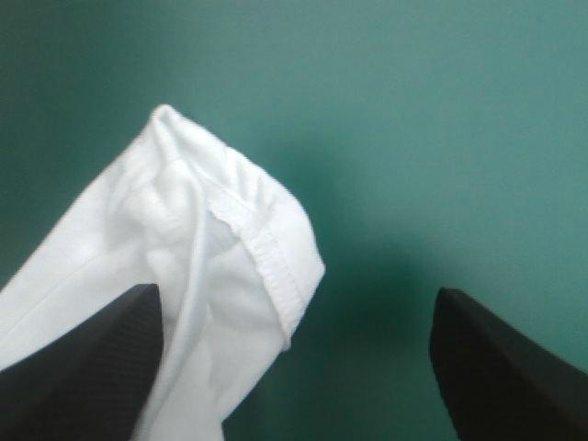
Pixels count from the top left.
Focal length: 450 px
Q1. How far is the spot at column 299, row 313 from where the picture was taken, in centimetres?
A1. Approx. 13.7 centimetres

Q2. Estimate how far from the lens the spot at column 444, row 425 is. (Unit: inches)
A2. Approx. 5.7 inches

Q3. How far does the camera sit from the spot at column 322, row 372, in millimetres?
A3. Approx. 147 millimetres

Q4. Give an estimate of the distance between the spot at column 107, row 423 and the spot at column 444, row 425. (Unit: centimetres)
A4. Approx. 10.5 centimetres

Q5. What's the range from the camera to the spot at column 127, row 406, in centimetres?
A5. Approx. 10.1 centimetres

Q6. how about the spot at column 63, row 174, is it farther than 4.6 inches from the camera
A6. Yes

